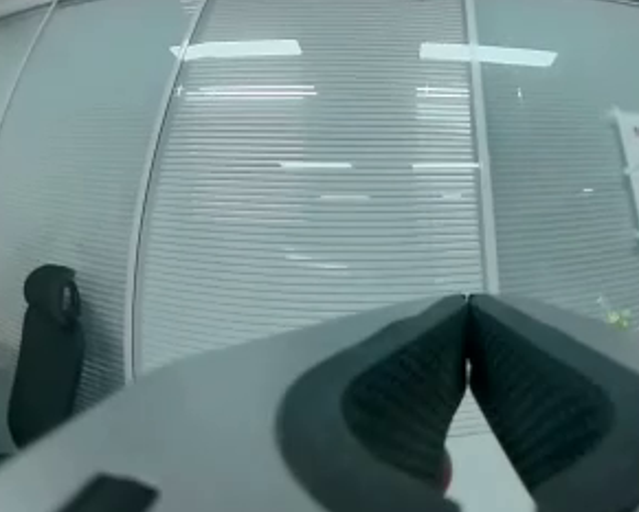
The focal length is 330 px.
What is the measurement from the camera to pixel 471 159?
0.87 meters

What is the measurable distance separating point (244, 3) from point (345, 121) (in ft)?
2.23

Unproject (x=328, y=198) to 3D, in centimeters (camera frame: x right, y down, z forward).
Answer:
(2.1, -15.9, 96.8)

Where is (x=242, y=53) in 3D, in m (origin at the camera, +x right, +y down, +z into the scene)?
(-0.314, -0.663, 1.069)

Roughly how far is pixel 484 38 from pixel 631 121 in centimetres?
62.0

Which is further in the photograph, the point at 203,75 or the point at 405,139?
the point at 203,75

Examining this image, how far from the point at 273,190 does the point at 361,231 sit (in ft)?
0.94

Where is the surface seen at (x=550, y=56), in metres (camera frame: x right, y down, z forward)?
(0.758, -0.662, 0.793)

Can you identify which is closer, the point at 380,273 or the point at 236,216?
the point at 380,273

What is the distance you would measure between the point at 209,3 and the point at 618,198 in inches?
66.04

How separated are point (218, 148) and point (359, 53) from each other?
0.55 m

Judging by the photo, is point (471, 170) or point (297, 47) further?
point (297, 47)

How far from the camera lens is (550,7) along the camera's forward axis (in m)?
0.79

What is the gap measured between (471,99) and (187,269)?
39.49 inches

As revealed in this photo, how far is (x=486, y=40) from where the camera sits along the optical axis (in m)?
0.85

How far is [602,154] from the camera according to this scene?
752 mm

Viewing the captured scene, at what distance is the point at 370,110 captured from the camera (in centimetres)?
94.8

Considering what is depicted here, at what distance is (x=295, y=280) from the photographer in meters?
0.98

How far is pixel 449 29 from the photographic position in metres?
0.89

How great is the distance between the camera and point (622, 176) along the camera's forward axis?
2.405 feet

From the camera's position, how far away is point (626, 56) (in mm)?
702
